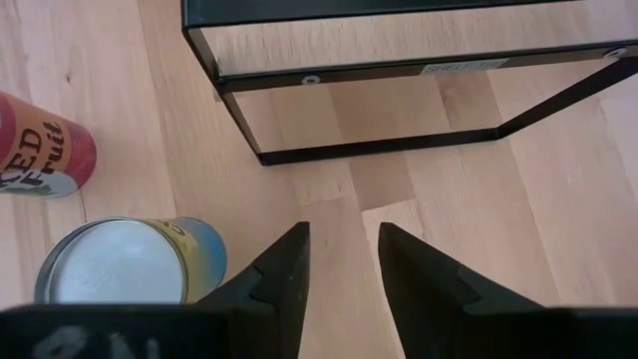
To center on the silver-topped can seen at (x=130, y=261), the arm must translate left.
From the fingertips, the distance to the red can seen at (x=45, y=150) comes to 8 inches.
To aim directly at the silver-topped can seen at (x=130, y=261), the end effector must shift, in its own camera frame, down.
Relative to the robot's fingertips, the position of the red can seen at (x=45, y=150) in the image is higher.
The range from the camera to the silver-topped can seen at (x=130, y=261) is 6 inches.
